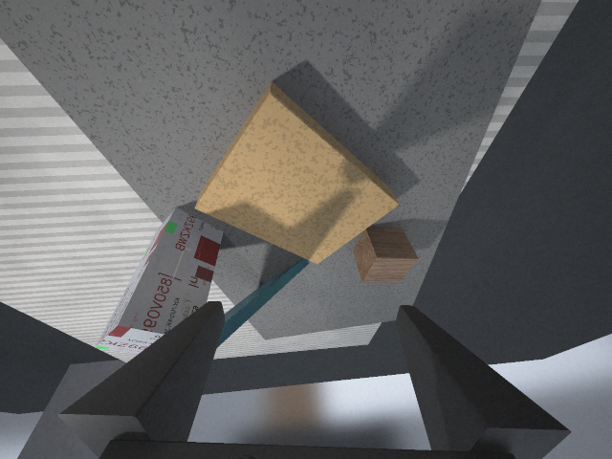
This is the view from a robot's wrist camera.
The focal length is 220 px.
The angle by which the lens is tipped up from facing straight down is 46°.
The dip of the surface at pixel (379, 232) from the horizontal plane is 90°.
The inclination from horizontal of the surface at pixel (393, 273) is 0°.
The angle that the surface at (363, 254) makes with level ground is 90°.
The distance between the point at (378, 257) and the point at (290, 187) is 11.2 centimeters.
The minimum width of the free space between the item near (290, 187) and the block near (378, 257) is 2.1 centimeters.
